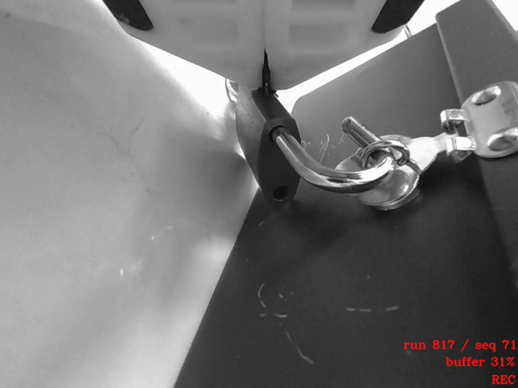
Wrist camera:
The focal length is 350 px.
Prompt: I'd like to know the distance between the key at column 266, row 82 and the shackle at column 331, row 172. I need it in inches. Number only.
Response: 1.2

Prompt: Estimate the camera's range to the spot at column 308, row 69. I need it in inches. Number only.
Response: 3.1

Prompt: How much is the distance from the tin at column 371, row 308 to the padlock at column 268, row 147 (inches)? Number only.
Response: 1.8

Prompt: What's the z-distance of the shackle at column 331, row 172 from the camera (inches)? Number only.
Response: 2.8

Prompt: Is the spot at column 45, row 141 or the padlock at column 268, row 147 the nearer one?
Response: spot at column 45, row 141

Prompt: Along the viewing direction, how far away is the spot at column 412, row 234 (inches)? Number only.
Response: 2.5

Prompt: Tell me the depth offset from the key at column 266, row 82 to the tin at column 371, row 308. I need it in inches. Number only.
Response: -1.1

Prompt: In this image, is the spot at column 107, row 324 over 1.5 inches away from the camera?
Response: yes

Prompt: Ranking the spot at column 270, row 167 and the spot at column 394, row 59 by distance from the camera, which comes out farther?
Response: spot at column 394, row 59

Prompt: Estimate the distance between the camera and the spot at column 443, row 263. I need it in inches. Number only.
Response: 2.2

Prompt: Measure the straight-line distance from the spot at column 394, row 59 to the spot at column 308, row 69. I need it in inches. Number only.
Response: 2.0

